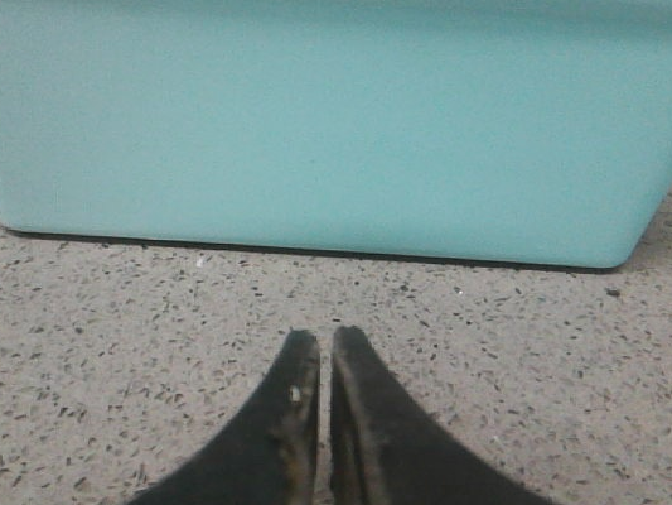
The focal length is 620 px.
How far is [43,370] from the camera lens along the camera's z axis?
0.556 ft

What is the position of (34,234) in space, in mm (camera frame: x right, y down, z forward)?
(-104, -6, 213)

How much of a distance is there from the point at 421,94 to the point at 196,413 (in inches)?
4.14

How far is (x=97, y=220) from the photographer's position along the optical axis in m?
0.204

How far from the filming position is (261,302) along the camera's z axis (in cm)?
19.7

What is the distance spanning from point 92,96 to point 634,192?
16.4cm

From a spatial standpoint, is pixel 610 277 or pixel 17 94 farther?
pixel 610 277

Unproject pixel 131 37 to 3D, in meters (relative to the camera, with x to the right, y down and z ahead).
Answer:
(-0.054, -0.056, 0.161)

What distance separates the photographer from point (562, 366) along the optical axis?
188 mm

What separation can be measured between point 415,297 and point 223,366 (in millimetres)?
67

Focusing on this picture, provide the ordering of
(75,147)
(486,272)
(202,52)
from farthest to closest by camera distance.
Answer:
(486,272)
(75,147)
(202,52)

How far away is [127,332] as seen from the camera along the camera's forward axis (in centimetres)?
18.3

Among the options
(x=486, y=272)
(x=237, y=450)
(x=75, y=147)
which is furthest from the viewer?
(x=486, y=272)

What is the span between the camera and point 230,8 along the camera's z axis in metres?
0.155

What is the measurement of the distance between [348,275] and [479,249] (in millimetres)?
46

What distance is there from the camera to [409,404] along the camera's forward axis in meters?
0.085

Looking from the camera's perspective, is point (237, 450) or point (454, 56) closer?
point (237, 450)

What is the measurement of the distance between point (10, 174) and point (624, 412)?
193 mm

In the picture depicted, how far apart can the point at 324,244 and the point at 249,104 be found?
5.8cm

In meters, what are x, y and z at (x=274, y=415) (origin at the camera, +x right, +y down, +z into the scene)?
(-0.008, 0.021, 0.081)

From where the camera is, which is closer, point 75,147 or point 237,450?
point 237,450

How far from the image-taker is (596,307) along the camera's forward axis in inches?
8.26

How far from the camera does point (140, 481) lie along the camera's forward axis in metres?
0.147
